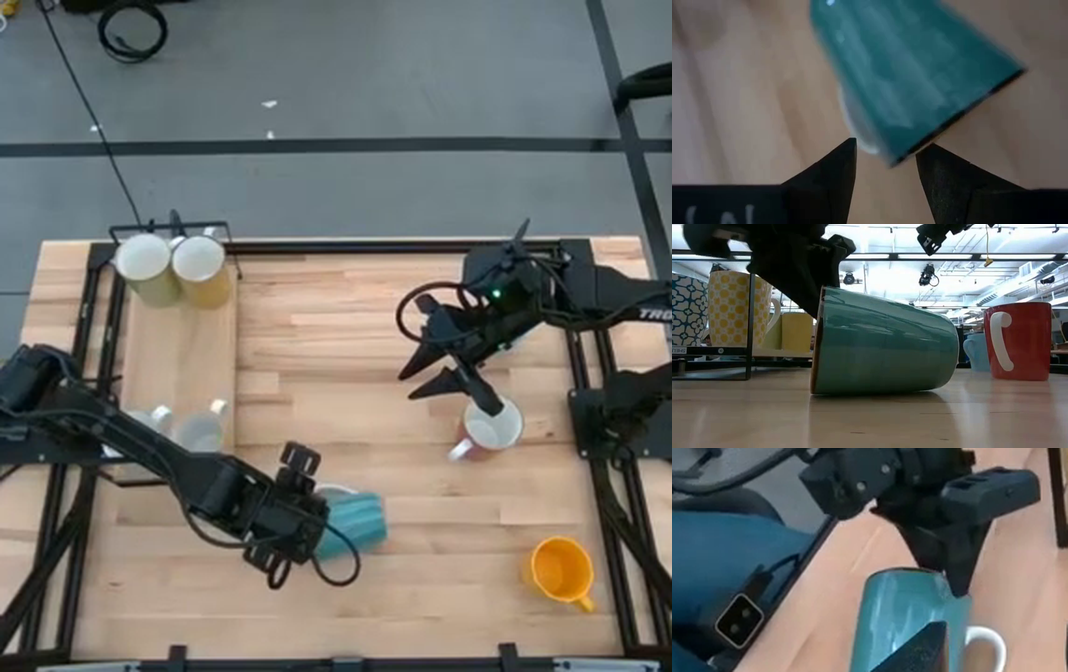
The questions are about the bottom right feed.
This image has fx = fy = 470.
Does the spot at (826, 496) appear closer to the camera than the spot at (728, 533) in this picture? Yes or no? yes
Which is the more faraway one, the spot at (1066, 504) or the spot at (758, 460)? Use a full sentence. Between the spot at (758, 460) and the spot at (1066, 504), the one that lies farther from the camera is the spot at (758, 460).
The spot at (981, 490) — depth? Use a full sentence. The spot at (981, 490) appears at a camera distance of 10.1 inches.
